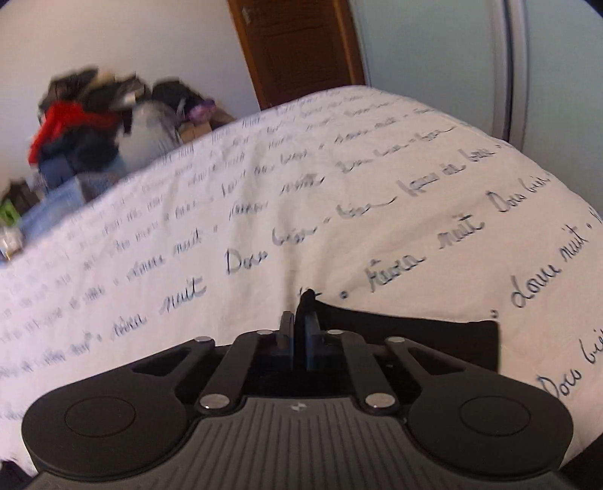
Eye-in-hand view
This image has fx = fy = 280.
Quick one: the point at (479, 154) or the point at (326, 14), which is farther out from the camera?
the point at (326, 14)
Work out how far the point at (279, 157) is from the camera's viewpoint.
31.4 cm
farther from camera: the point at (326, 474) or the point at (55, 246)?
the point at (55, 246)
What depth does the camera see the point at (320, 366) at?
8.7 cm
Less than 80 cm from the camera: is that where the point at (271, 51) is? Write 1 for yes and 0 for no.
0
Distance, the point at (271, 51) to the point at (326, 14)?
58.5 cm
